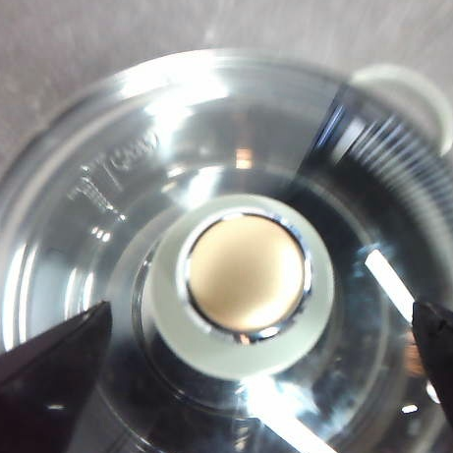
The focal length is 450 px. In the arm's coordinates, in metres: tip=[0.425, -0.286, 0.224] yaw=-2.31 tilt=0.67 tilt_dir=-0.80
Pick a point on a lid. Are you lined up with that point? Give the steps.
Lid: at (260, 217)
Where the gripper would land if lowered straight down: (260, 321)
Error right in the image: about 0.000 m
Error up in the image: about 0.037 m
Image right, in the arm's axes = (cos(yaw), sin(yaw)) = (cos(-2.31), sin(-2.31)) = (-0.674, -0.739)
Image up, in the arm's axes = (-sin(yaw), cos(yaw)) = (0.739, -0.674)
Move = error right * image right + error up * image up = 0.000 * (-0.674, -0.739) + 0.037 * (0.739, -0.674) = (0.027, -0.025) m
New position = tip + move = (0.425, -0.286) + (0.027, -0.025) = (0.452, -0.311) m
Distance to move = sqrt(0.027^2 + (-0.025)^2) = 0.037 m
Lined up (within 0.02 m)? 0.037 >= 0.02, so no
